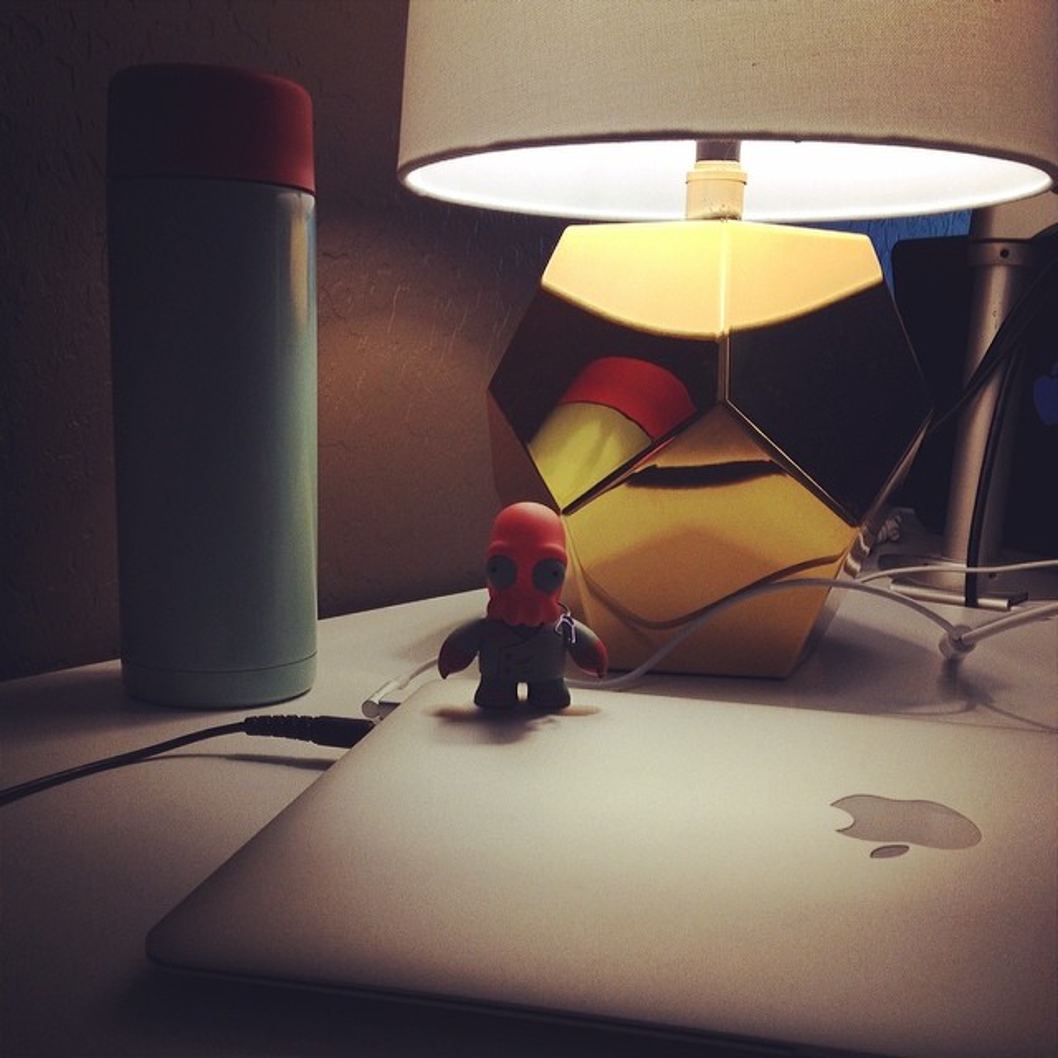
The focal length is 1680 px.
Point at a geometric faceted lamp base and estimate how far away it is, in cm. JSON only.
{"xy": [708, 428], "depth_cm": 63.1}
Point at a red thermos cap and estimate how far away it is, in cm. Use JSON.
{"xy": [210, 126], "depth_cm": 57.3}
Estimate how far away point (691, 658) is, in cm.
67.7
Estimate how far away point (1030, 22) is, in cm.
58.6
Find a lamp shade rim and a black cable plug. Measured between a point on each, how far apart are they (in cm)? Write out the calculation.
Lamp shade rim: pixel (764, 161), depth ≈ 77.3 cm
Black cable plug: pixel (311, 729), depth ≈ 57.3 cm
Gap in the image plane ≈ 30.0 cm
Depth gap = 77.3 − 57.3 = 20.0 cm
Straight-line distance = √(gap in the image plane² + depth gap²) = √(30.0² + 20.0²) = 36.1 cm
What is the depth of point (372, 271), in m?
0.79
